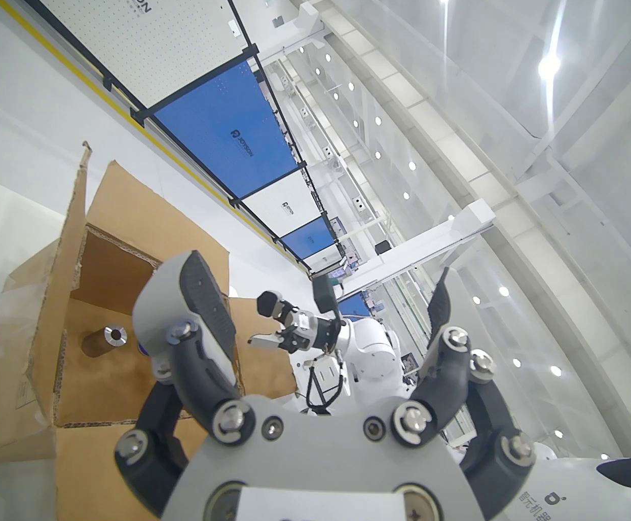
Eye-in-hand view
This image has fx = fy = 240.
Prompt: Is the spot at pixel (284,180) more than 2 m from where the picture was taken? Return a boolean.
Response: true

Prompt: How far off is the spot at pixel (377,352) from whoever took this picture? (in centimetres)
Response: approximately 44.5 cm

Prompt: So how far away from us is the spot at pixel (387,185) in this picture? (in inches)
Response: approximately 316.0 in

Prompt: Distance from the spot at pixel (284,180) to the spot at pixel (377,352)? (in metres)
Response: approximately 3.278 m

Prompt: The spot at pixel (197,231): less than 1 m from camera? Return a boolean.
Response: true

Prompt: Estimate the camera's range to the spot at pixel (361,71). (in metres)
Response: approximately 6.834 m

